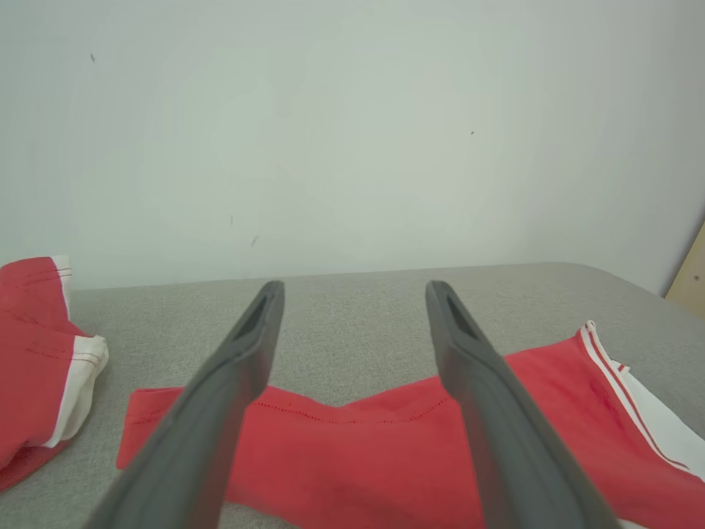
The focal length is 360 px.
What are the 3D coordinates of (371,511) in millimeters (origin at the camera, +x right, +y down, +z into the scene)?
(10, 127, 173)

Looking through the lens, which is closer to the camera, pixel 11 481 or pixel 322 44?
pixel 11 481

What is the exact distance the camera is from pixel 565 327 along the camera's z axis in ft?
1.399

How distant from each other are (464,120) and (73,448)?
0.647 metres

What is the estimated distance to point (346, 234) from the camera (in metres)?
0.614

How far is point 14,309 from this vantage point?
207mm

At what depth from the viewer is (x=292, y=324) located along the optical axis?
34.5 centimetres

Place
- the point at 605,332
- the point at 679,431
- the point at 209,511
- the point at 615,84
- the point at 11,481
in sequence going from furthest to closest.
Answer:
the point at 615,84
the point at 605,332
the point at 679,431
the point at 11,481
the point at 209,511

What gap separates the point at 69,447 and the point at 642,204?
109.9cm

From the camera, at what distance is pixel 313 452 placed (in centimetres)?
19.0

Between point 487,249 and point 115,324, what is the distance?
652mm

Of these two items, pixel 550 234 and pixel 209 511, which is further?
pixel 550 234

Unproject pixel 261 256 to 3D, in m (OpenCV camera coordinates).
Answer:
(-0.146, -0.012, 0.576)

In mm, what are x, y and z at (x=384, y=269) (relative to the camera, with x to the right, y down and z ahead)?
(61, 11, 664)

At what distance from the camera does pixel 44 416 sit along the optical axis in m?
0.189

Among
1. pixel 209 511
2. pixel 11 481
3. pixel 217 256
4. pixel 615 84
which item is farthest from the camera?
pixel 615 84

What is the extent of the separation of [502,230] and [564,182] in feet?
0.541

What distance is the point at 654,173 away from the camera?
80.5 cm

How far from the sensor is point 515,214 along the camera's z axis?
2.376 ft

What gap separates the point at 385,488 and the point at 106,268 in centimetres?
50.4

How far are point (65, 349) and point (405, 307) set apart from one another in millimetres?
306

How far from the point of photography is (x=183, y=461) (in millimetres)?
60

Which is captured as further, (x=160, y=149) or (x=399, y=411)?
(x=160, y=149)
